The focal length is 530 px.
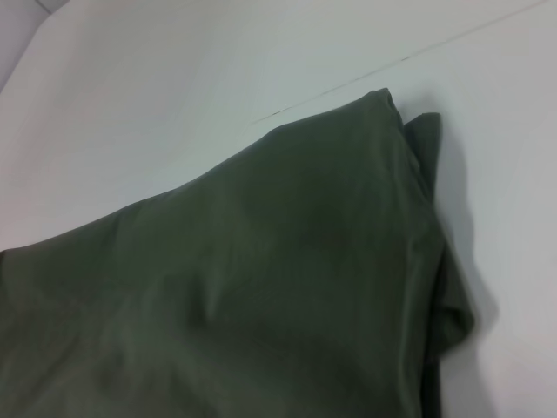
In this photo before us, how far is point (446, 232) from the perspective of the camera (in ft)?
0.898

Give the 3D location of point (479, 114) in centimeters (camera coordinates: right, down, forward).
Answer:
(11.2, -5.5, 30.3)

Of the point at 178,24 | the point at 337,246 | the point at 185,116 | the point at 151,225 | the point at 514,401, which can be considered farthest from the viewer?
the point at 178,24

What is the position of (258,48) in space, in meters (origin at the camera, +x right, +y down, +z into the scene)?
(-0.024, -0.157, 0.511)

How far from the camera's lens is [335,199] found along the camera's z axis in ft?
0.962

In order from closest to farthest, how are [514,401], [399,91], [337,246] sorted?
[514,401], [337,246], [399,91]

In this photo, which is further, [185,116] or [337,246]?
[185,116]

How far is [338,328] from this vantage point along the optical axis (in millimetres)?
270

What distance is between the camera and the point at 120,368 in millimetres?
363

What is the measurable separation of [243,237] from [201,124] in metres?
0.198

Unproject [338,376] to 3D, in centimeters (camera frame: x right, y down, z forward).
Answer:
(2.7, 8.1, 25.8)

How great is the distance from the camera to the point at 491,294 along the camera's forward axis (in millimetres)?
242

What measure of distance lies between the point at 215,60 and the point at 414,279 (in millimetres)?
381

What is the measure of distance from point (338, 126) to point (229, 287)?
119mm

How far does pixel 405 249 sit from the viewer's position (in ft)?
0.851

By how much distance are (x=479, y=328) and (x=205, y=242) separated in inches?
7.46

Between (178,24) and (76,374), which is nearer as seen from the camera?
(76,374)

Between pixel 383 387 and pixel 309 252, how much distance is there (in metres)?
0.083

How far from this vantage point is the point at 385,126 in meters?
0.294

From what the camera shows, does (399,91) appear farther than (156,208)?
No

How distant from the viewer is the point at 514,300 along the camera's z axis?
235 mm

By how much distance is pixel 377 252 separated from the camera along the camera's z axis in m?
0.267

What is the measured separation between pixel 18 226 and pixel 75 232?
5.69 inches
